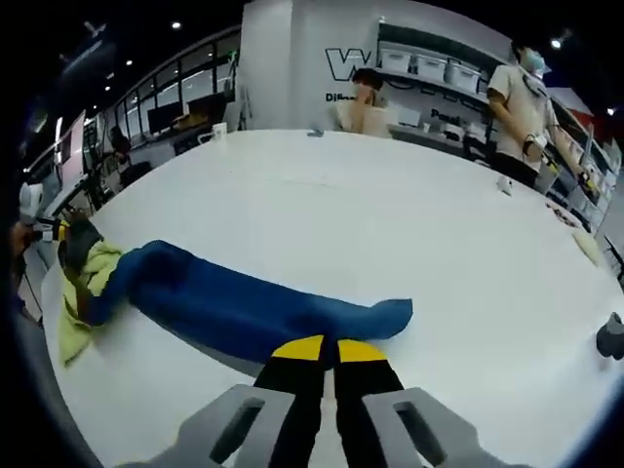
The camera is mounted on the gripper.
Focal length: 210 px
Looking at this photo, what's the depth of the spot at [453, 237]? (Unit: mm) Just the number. 264
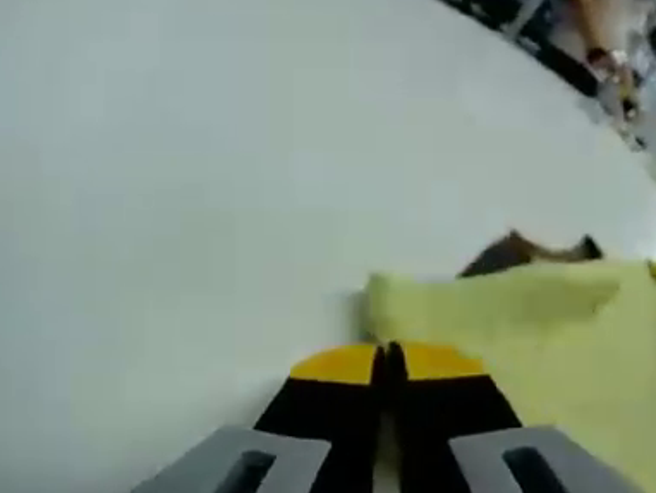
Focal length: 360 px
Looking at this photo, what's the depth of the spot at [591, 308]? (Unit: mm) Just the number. 198
